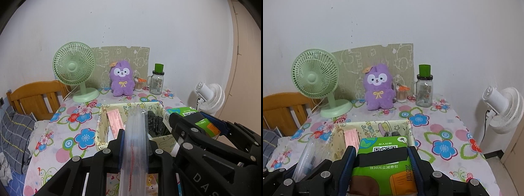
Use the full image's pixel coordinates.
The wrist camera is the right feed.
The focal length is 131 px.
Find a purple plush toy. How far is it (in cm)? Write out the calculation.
Pixel: (378, 89)
Edges: (364, 88), (392, 85)
Size in the image = sqrt((392 - 364)^2 + (88 - 85)^2) = 28 px
True size: about 12.7 cm
Depth = focal length * true size / size in the image = 131 * 12.7 / 28 = 59.4 cm
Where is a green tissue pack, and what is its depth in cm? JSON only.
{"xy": [382, 161], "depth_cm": 10.4}
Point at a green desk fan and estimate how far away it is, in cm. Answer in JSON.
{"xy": [317, 77], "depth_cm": 44.2}
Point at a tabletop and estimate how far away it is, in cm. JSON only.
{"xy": [445, 119], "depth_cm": 47.2}
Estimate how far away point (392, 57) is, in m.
0.606
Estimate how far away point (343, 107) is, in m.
0.615
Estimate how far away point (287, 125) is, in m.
0.839
